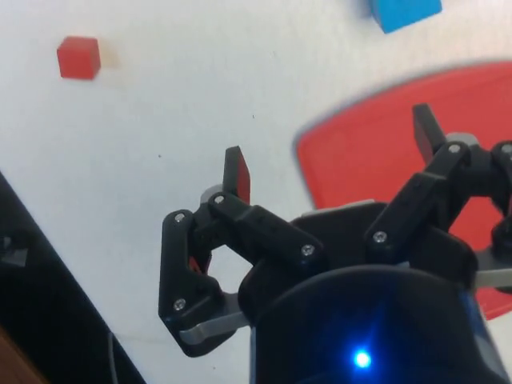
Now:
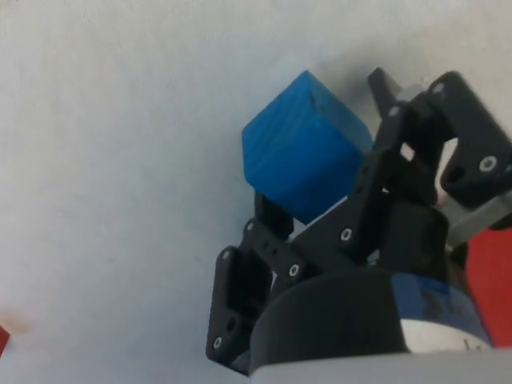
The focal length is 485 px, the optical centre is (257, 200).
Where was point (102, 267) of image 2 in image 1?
[208, 34]
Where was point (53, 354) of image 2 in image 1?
[121, 101]
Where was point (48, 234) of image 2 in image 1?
out of view
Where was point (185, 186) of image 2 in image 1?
out of view
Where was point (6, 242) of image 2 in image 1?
out of view
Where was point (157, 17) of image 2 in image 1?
out of view
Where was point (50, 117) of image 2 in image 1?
out of view
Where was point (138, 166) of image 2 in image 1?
out of view
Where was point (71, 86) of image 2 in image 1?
out of view
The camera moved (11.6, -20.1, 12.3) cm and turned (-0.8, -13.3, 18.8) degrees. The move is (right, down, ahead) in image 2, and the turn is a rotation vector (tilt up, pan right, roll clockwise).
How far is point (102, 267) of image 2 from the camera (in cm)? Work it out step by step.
In image 1: (208, 34)
Lens distortion: small
Without the rotation = (208, 34) rotated by (0.8, 13.3, -18.8) degrees = (267, 34)
Parallax in y = 34 - 267 = -233 px
Pixels from centre = 34 - 200 = -166 px
Depth = (focal length * move down - pixels from centre * move ahead) / parallax = (485 * (-20.1) - (-166) * 12.3) / (-233) = (-9748.5 - (-2041.8)) / (-233) = -7706.7 / (-233) = 33.1 cm
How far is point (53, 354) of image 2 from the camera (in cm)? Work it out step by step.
In image 1: (121, 101)
Lens distortion: small
Without the rotation = (121, 101) rotated by (0.8, 13.3, -18.8) degrees = (211, 128)
Parallax in y = 128 - 354 = -226 px
Pixels from centre = 128 - 200 = -72 px
Depth = (focal length * move down - pixels from centre * move ahead) / parallax = (485 * (-20.1) - (-72) * 12.3) / (-226) = (-9748.5 - (-885.6)) / (-226) = -8862.9 / (-226) = 39.2 cm
